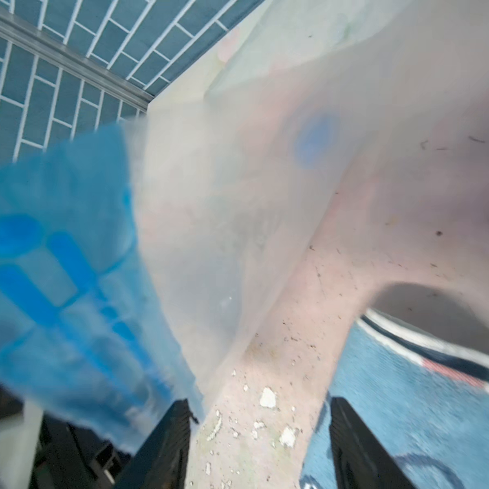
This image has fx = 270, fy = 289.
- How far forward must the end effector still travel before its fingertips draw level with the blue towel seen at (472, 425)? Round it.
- Roughly 3 centimeters.
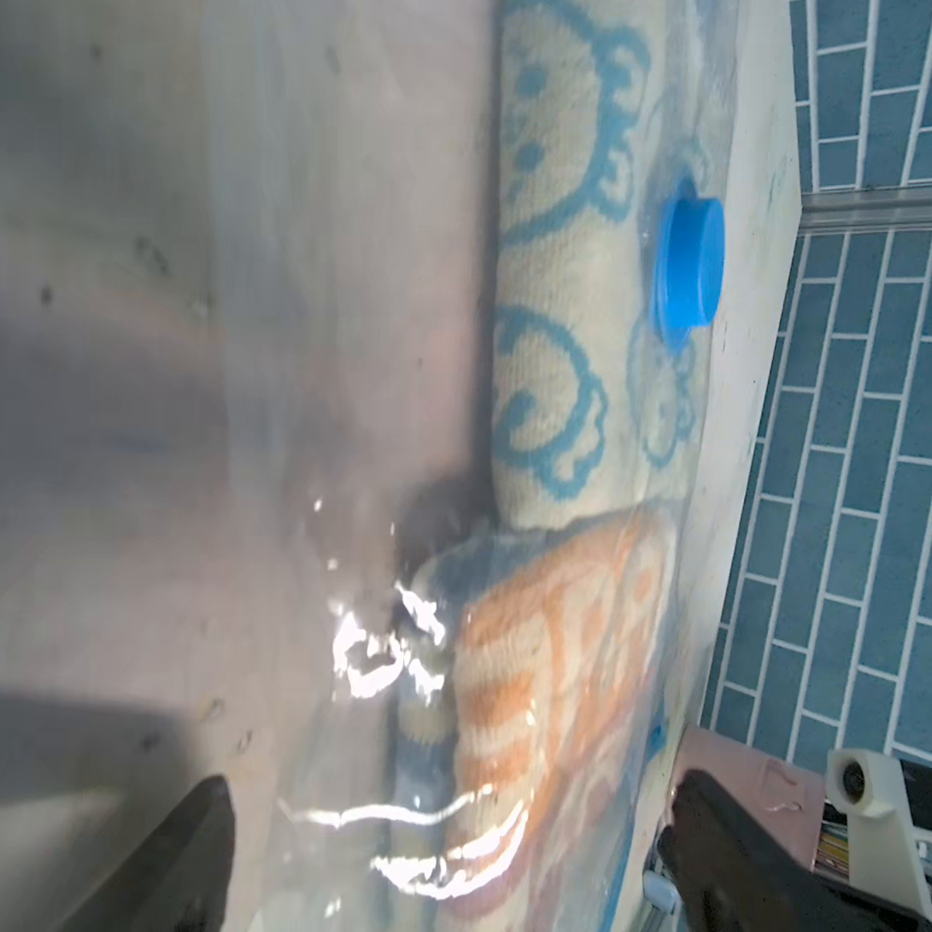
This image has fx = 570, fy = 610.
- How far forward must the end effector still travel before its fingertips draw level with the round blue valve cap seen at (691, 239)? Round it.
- Roughly 11 centimeters.
